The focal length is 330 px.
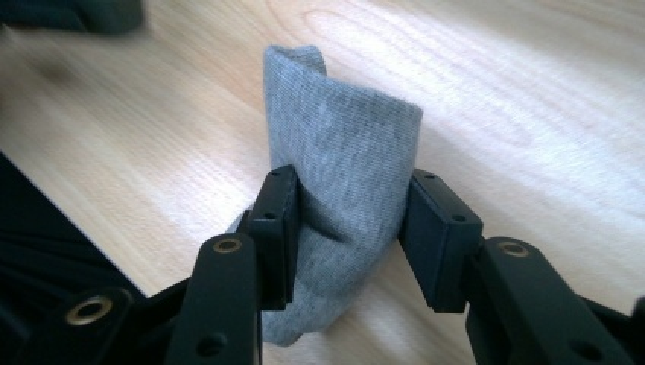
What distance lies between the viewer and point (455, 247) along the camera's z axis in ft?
0.23

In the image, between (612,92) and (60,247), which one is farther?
(60,247)

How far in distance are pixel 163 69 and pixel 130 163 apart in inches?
1.86

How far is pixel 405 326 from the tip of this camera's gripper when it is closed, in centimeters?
4.8

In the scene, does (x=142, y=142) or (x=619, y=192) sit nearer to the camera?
(x=619, y=192)

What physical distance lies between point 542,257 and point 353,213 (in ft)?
0.13

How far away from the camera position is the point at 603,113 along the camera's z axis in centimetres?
11.1

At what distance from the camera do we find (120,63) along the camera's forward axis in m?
0.16

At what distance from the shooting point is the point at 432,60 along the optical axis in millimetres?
127

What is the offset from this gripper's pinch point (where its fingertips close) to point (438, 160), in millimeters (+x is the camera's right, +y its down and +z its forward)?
(34, -15, 9)

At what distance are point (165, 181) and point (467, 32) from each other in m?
0.14

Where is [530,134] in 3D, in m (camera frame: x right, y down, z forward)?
(0.073, -0.017, 0.115)

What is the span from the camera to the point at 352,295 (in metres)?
0.09

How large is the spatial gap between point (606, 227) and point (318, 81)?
10.4cm

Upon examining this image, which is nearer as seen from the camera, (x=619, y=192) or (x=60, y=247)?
(x=619, y=192)

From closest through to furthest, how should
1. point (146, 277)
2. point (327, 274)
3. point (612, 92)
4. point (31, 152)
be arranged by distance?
1. point (327, 274)
2. point (612, 92)
3. point (146, 277)
4. point (31, 152)

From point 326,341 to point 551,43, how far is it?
13.6cm

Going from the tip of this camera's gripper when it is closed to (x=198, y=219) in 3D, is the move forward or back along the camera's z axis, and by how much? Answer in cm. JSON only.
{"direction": "forward", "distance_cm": 2.7}

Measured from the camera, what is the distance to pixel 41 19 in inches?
4.34

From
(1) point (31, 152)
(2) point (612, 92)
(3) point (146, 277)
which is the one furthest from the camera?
(1) point (31, 152)

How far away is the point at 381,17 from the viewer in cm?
13.5

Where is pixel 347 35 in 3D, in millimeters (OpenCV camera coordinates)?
(11, -61, 137)

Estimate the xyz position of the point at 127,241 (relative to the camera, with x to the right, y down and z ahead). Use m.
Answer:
(-0.086, 0.026, 0.146)

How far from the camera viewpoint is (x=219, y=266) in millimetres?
61

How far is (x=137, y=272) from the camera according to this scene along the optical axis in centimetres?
14.2

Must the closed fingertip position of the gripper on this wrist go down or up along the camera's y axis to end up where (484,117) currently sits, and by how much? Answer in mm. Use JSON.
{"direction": "up", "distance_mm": 30}

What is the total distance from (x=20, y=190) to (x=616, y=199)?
10.02 inches
